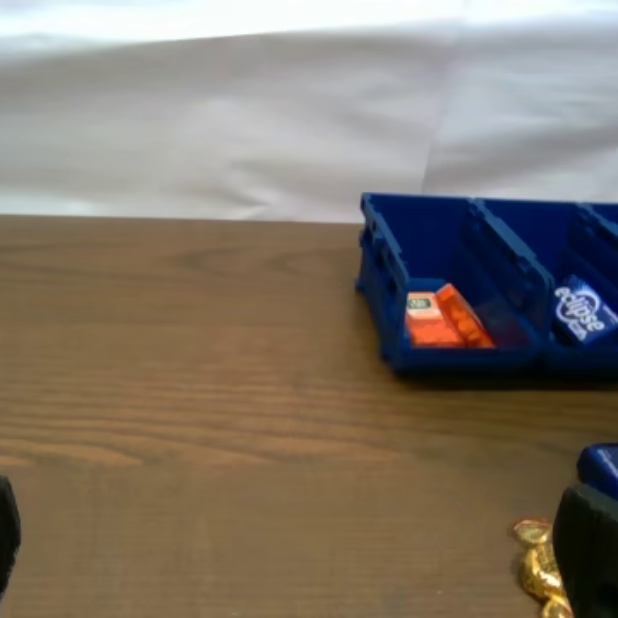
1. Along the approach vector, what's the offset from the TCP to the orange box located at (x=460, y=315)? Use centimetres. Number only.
30.9
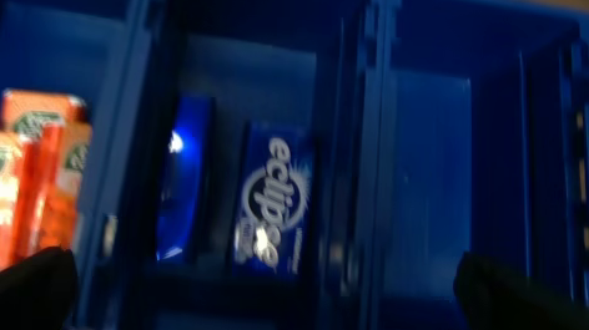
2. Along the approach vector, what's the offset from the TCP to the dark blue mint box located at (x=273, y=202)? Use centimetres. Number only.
8.9
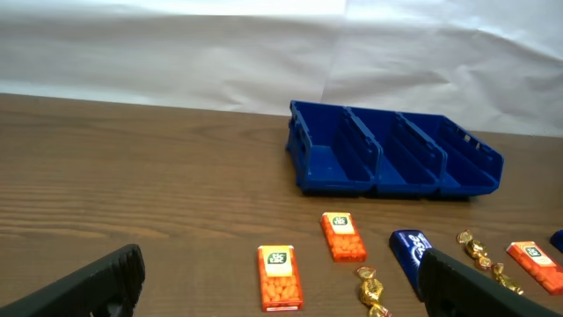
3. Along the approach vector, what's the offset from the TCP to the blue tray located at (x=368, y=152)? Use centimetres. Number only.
29.5
